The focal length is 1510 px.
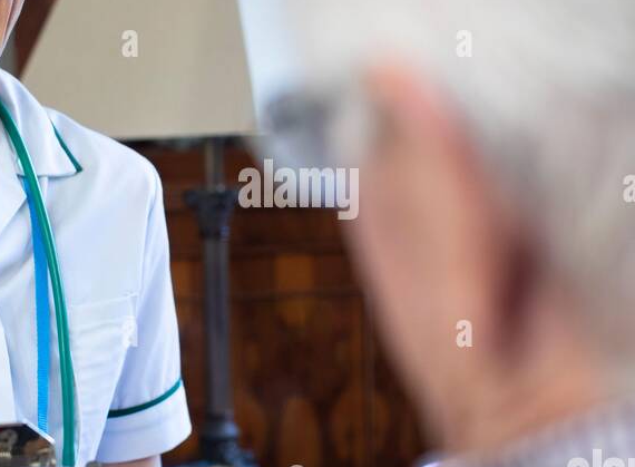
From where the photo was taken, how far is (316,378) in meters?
2.54

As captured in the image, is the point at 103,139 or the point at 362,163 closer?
the point at 362,163

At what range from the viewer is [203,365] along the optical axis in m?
2.40

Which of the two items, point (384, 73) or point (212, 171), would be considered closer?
point (384, 73)

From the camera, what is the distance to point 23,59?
2470 millimetres

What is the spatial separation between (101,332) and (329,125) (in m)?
0.66

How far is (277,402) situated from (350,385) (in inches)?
5.1

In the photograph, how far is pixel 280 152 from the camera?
47 centimetres

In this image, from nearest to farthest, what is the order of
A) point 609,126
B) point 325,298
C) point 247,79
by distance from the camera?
point 609,126
point 247,79
point 325,298

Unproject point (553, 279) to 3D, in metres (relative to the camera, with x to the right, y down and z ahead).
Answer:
(0.06, 0.01, 0.41)

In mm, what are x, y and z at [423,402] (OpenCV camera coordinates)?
(33, 53, 471)

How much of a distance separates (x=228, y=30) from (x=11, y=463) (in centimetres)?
108

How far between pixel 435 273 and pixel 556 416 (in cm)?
5

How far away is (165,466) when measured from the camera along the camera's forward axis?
215 centimetres

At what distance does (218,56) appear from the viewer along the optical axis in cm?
181

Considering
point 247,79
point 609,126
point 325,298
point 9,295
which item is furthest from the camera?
point 325,298

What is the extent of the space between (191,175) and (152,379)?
53.7 inches

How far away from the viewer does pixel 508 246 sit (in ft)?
1.33

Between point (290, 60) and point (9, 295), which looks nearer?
point (290, 60)

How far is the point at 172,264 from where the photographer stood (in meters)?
2.49

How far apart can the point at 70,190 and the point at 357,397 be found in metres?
1.53

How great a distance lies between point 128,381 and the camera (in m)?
1.11

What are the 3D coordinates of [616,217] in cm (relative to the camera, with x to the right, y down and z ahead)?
(8, 0, 39)
